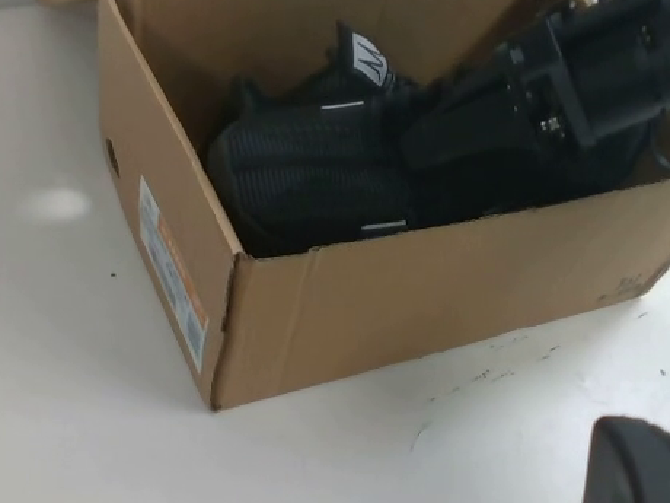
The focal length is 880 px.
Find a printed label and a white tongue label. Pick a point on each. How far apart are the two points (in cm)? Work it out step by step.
Printed label: pixel (175, 280), depth: about 48.1 cm
White tongue label: pixel (372, 66), depth: about 52.6 cm
Gap across the image: about 16.9 cm
Depth gap = 52.6 - 48.1 = 4.5 cm
Distance = sqrt(gap across the image^2 + depth gap^2) = sqrt(16.9^2 + 4.5^2) = 17.5 cm
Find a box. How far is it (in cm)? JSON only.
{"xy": [265, 328], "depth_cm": 43.2}
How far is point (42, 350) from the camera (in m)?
0.48
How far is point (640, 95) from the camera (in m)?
0.40
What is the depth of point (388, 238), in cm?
41.3
